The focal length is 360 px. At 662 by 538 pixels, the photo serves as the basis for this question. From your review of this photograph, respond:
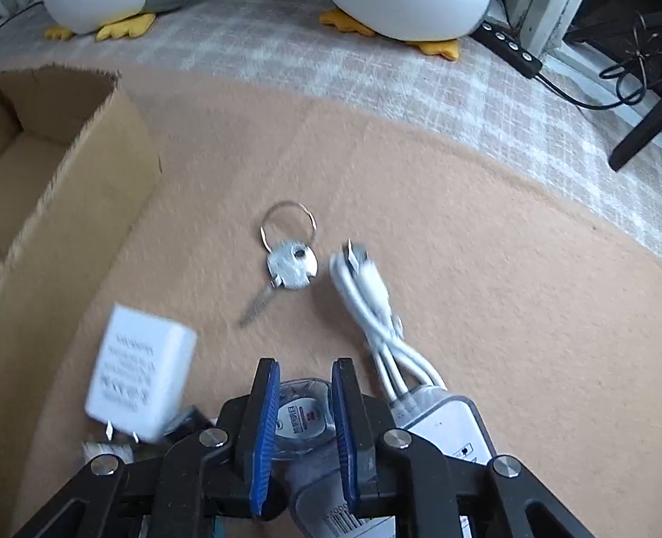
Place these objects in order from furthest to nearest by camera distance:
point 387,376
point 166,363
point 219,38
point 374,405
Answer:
1. point 219,38
2. point 387,376
3. point 166,363
4. point 374,405

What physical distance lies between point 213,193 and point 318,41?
0.476 ft

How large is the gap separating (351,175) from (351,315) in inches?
2.78

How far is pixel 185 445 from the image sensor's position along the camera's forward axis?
70 mm

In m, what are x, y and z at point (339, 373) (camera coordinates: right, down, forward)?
(0.003, 0.032, 0.107)

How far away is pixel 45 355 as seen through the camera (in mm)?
115

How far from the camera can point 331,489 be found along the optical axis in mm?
94

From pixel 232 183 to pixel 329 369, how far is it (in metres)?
0.10

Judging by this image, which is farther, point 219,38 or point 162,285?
point 219,38

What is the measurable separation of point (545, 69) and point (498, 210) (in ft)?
0.58

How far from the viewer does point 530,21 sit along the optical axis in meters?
0.21

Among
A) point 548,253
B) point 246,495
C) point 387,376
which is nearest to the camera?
point 246,495

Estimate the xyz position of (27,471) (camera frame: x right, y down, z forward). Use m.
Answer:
(-0.153, 0.104, 0.110)

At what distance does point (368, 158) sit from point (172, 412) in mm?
151

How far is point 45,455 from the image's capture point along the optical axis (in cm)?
11.6

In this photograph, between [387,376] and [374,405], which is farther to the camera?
[387,376]

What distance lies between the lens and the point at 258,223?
16.4cm

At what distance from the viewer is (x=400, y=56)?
21.8 centimetres

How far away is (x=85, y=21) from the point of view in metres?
0.21

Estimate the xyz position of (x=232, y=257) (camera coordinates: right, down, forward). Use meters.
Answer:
(-0.044, -0.005, 0.157)

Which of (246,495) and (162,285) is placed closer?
(246,495)

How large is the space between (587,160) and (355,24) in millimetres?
193

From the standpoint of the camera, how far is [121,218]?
0.14 m
